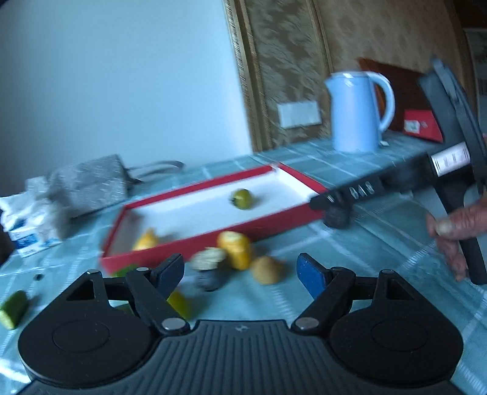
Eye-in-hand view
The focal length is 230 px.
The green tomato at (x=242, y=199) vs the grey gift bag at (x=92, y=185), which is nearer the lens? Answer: The green tomato.
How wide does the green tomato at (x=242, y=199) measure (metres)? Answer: 0.03 m.
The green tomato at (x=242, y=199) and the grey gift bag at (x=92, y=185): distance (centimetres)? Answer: 39 cm.
